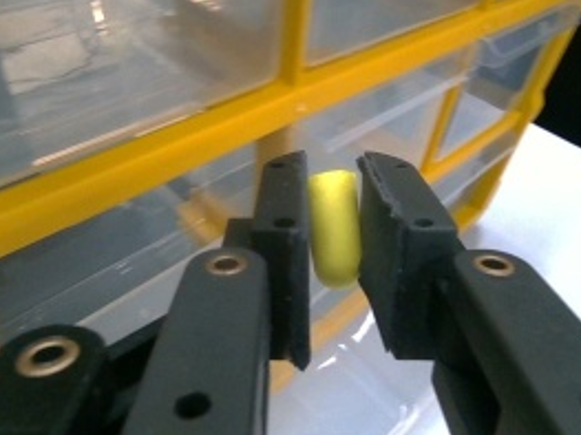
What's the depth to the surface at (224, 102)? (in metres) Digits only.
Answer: 0.14
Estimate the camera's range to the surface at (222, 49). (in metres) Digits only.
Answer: 0.14
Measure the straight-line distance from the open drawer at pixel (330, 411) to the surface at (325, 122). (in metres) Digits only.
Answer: 0.20
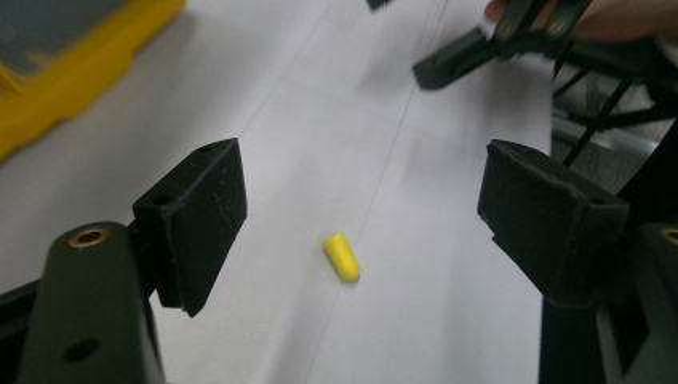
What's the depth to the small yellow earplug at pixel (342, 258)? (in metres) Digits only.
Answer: 0.18
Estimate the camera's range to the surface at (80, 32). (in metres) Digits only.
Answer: 0.20
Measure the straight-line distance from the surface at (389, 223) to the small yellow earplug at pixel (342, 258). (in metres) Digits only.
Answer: 0.04
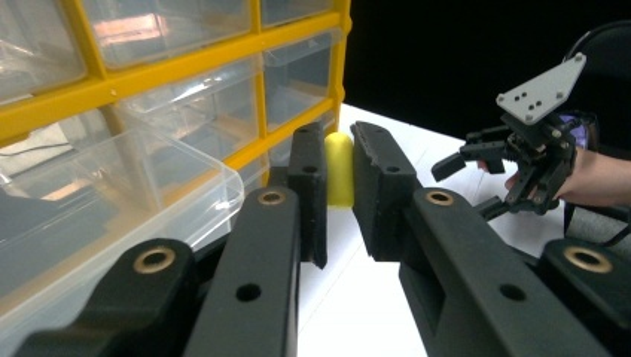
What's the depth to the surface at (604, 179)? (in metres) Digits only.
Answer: 0.34
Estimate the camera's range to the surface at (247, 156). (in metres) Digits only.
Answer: 0.29
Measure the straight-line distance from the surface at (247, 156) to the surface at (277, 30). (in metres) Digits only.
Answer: 0.11
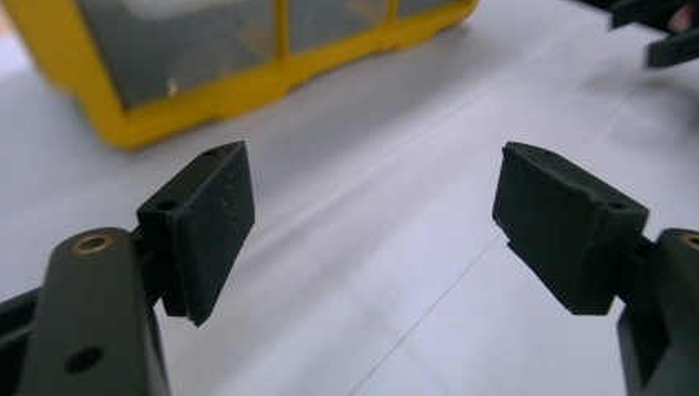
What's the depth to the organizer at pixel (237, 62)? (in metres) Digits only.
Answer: 0.25
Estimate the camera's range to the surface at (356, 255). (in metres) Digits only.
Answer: 0.20
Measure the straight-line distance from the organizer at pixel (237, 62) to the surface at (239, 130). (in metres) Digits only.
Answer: 0.05
